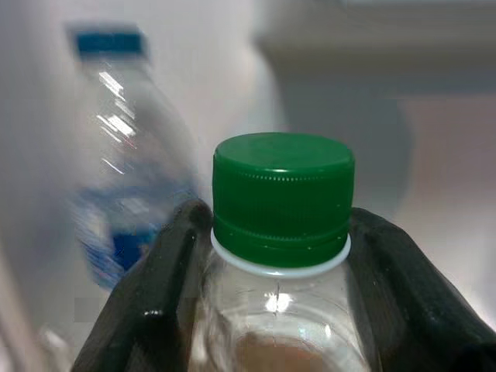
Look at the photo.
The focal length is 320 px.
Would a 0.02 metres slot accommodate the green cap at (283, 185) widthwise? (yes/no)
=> no
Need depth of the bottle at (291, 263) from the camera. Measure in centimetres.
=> 6.7 centimetres
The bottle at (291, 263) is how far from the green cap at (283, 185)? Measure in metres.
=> 0.019 metres
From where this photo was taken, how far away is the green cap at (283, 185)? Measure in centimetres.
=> 5.9 centimetres
